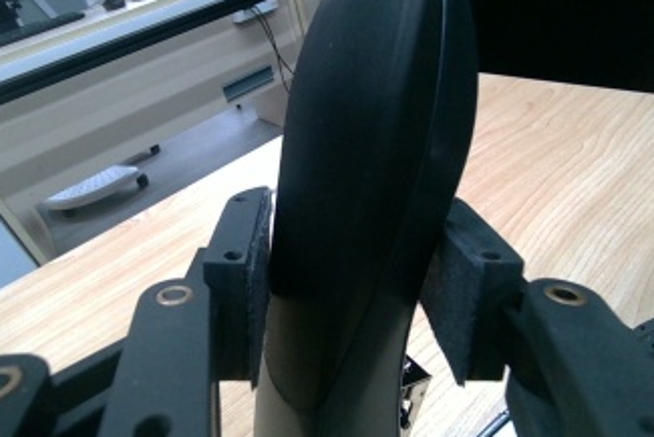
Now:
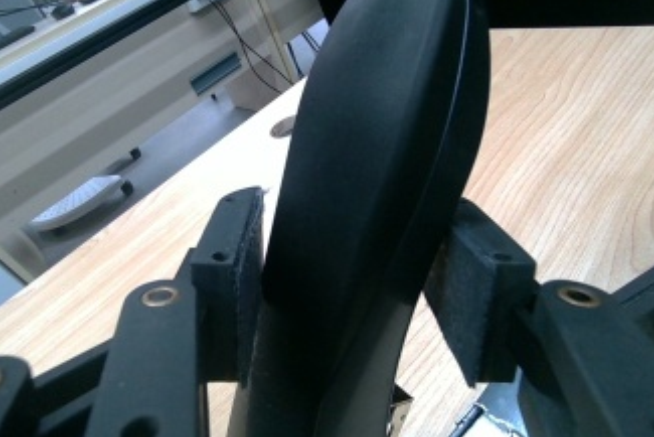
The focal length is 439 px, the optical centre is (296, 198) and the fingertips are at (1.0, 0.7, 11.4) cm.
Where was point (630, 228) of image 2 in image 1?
out of view
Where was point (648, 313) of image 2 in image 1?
out of view
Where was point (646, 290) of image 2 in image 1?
out of view
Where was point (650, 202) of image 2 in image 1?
out of view
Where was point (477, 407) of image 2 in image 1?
[505, 415]
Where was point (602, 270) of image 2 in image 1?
[630, 308]
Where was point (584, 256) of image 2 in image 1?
[613, 294]
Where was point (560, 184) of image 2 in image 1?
[593, 227]
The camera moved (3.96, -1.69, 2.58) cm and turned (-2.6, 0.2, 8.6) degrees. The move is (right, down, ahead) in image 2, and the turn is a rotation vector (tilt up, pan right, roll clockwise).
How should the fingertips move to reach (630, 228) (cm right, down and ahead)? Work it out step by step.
Match in image 1: out of view, so can't triangulate
Depth: about 26.6 cm
Right of the camera: about 20.5 cm
Down from the camera: about 1.8 cm
From the fingertips = (right, down, depth) - fingertips = (20.5, 1.8, 26.6) - (1.0, 0.7, 11.4) = (19.5, 1.1, 15.2) cm
Between the fingers? no
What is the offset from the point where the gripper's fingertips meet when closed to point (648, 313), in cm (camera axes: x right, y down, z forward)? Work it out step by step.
Match in image 1: out of view, so can't triangulate
Depth: about 18.0 cm
Right of the camera: about 14.6 cm
Down from the camera: about 4.8 cm
From the fingertips = (right, down, depth) - fingertips = (14.6, 4.8, 18.0) - (1.0, 0.7, 11.4) = (13.6, 4.1, 6.6) cm
Between the fingers? no
